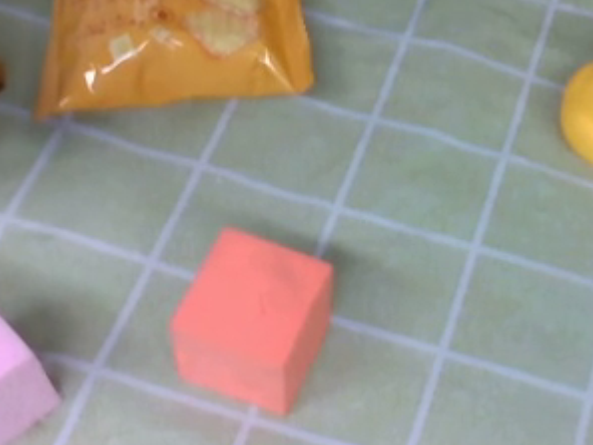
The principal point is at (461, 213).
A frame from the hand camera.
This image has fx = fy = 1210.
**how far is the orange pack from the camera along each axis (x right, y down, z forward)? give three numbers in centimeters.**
[-9.9, -6.3, 40.2]

